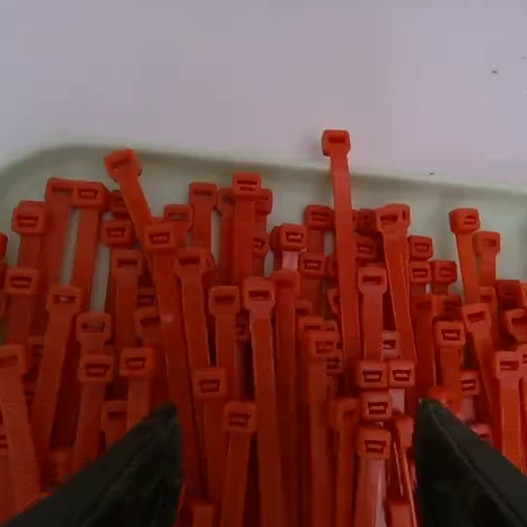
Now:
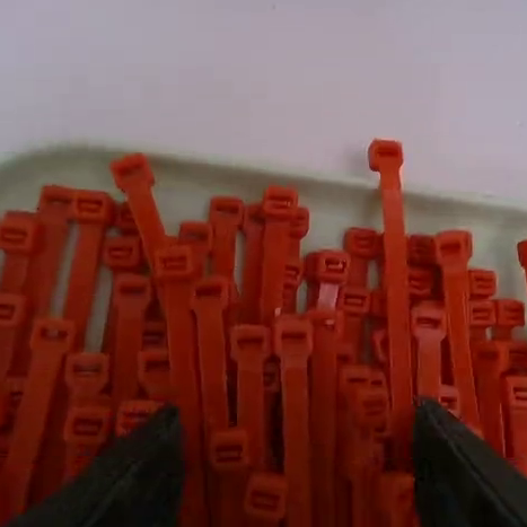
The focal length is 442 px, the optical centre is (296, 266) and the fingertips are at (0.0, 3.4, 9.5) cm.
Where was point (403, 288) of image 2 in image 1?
[351, 253]
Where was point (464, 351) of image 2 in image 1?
[403, 303]
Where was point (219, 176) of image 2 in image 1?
[196, 165]
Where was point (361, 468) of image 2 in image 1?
[316, 396]
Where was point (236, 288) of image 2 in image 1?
[213, 257]
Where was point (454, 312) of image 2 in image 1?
[394, 271]
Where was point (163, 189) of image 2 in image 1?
[148, 177]
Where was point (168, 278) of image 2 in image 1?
[156, 250]
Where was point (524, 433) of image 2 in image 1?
[451, 367]
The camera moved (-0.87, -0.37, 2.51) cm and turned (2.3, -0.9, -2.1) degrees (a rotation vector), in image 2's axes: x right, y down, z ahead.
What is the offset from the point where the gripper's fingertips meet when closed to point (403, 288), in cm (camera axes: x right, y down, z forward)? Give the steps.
Same point in image 1: (351, 253)
Lens distortion: small
With the camera's turn undone = (351, 253) rotated by (-2.3, 0.9, 2.1) degrees = (358, 273)
Disparity in x = 358 - 403 = -45 px
Pixels from centre = 358 - 296 = 62 px
Depth = (focal length * move right - pixels from centre * move ahead) / disparity = (442 * (-0.87) - 62 * 2.51) / (-45) = (-384.54 - 155.62) / (-45) = -540.16 / (-45) = 12.0 cm
Right of the camera = (x - centre x) * depth / focal length = (403 - 296) * 12.0 / 442 = 2.9 cm
Down from the camera = (y - centre y) * depth / focal length = (288 - 266) * 12.0 / 442 = 0.6 cm
Offset = (right, down, depth) - fingertips = (2.9, 0.6, 12.0) - (0.0, 3.4, 9.5) = (2.9, -2.8, 2.5) cm
Would the fingertips close on that exact spot? no
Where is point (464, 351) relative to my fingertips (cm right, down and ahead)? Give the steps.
Same point in image 1: (403, 303)
Lens distortion: small
With the camera's turn undone = (403, 303) rotated by (-2.3, 0.9, 2.1) degrees = (409, 325)
Disparity in x = 409 - 464 = -55 px
Pixels from centre = 409 - 296 = 113 px
Depth = (focal length * move right - pixels from centre * move ahead) / disparity = (442 * (-0.87) - 113 * 2.51) / (-55) = (-384.54 - 283.63) / (-55) = -668.17 / (-55) = 12.1 cm
Right of the camera = (x - centre x) * depth / focal length = (464 - 296) * 12.1 / 442 = 4.6 cm
Down from the camera = (y - centre y) * depth / focal length = (351 - 266) * 12.1 / 442 = 2.3 cm
Offset = (right, down, depth) - fingertips = (4.6, 2.3, 12.1) - (0.0, 3.4, 9.5) = (4.6, -1.1, 2.6) cm
Would the fingertips close on that exact spot? no
